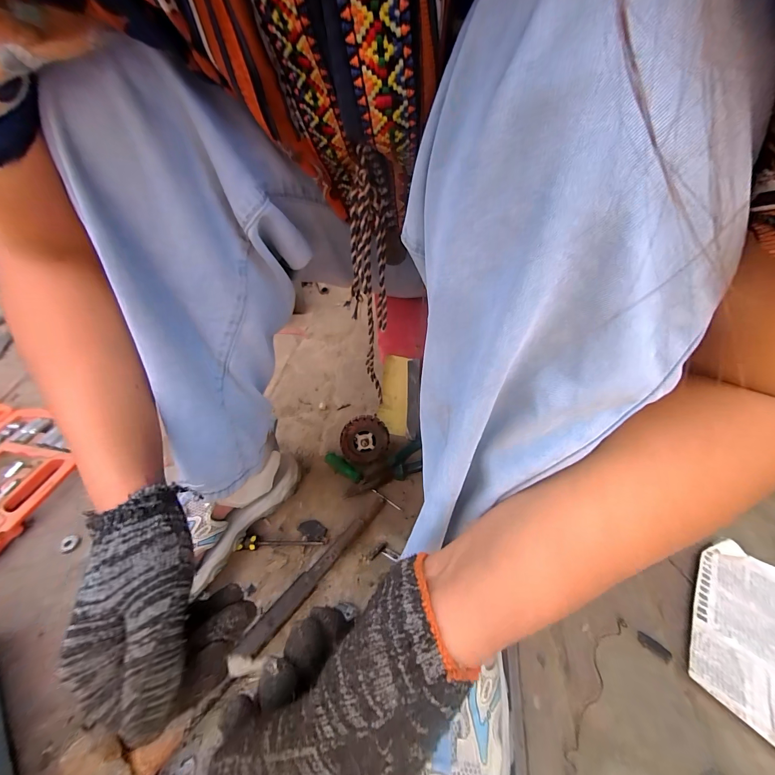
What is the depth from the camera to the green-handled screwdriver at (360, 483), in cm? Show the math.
Edges: (325, 455), (401, 510)
True size across the view ~ 14.4 cm
Size in pixels = sqrt((401 - 325)**2 + (510 - 455)**2) = 94 px
Focal length ~ 330 px
Depth = focal length * true size / size in pixels = 330 * 14.4 / 94 = 50.6 cm
